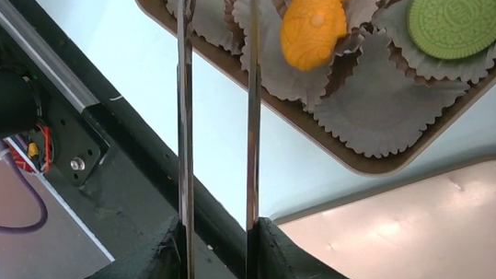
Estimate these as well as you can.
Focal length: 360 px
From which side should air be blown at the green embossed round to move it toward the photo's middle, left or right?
Right.
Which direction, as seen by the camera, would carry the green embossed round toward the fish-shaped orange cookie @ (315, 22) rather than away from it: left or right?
Left.
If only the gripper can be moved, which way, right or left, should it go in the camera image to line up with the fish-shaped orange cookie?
Right.
